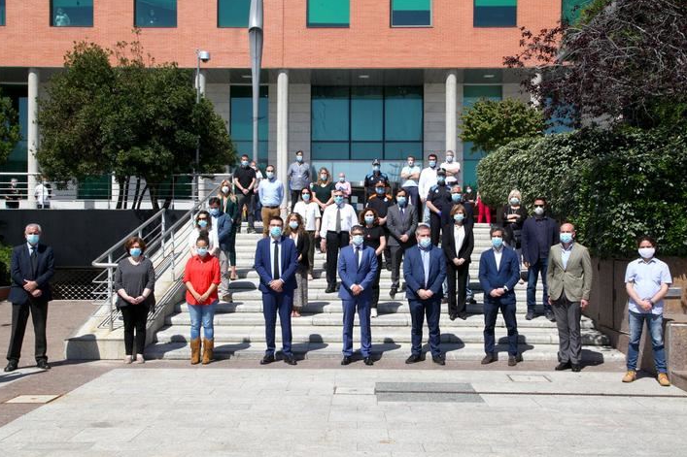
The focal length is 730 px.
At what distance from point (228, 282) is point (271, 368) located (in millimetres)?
3573

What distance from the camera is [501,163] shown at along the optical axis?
58.5 ft

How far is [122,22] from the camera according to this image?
29470mm

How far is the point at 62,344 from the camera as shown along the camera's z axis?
1216cm

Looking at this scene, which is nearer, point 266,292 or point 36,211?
point 266,292

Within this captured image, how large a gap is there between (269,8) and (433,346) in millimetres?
22394

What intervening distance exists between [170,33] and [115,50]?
2.35m

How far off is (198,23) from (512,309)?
2302 centimetres

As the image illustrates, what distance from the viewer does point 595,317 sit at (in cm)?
1214

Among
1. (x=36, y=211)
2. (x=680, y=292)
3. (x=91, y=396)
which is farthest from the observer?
(x=36, y=211)

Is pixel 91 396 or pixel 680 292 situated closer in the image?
pixel 91 396

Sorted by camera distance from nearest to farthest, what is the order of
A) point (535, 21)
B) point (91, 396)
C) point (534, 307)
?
point (91, 396) < point (534, 307) < point (535, 21)

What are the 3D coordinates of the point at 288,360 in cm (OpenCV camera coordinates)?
(-78, 186, 1033)

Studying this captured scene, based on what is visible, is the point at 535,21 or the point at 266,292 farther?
the point at 535,21

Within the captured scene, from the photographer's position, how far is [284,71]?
3001 cm

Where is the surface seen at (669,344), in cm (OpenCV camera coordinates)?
(417, 149, 942)

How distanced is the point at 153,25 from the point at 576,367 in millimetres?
24696

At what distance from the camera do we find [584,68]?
10.8 m

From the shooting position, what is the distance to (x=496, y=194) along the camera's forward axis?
18073 millimetres

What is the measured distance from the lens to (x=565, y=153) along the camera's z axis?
13925 mm

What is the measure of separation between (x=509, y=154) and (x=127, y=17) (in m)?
18.5

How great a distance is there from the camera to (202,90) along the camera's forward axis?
29408 mm

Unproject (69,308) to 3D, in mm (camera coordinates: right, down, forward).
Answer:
(-6400, 1861, 17108)
